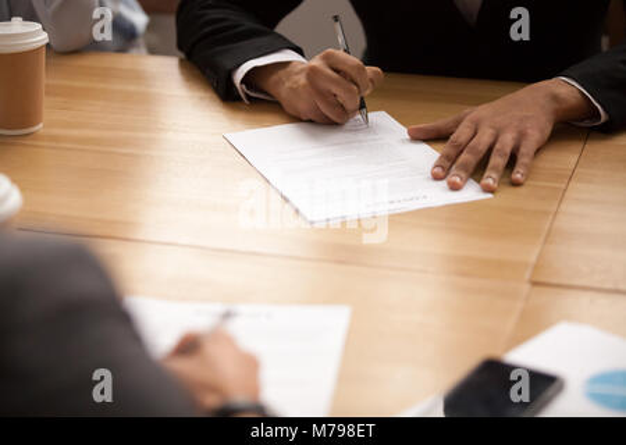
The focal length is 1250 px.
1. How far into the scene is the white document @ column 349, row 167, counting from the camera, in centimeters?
143.9 centimeters
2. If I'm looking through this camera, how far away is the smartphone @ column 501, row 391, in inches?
43.3 inches
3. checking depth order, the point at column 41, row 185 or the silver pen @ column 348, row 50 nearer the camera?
the point at column 41, row 185
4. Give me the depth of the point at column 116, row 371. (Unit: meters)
0.879 meters
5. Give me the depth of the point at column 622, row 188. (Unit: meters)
1.408 meters
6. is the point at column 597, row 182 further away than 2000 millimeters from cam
nope
